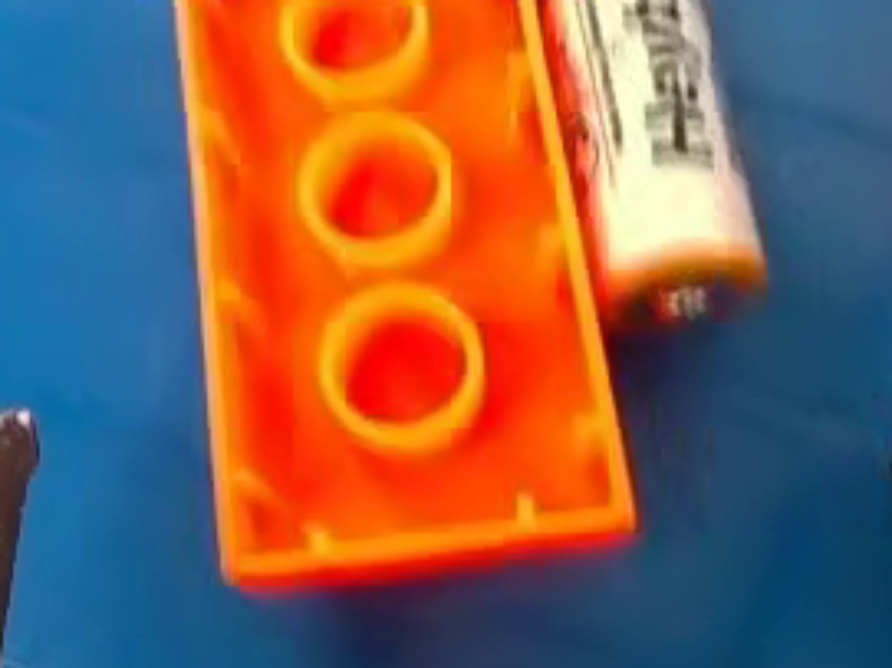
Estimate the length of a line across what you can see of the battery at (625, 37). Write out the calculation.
True span ≈ 1.3 cm
Opposite edges: (563, 50), (705, 22)
Apparent span = √((705 - 563)² + (50 - 22)²) = 145 px
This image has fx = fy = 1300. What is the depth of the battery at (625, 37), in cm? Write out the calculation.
Distance from the camera = focal length × true span / apparent span = 1300 × 1.3 / 145 = 11.7 cm
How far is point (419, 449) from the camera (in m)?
0.104
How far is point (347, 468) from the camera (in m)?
0.110
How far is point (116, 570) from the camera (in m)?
0.122
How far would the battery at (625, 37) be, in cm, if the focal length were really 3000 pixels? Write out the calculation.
Distance from the camera = focal length × true span / apparent span = 3000 × 1.3 / 145 = 26.9 cm
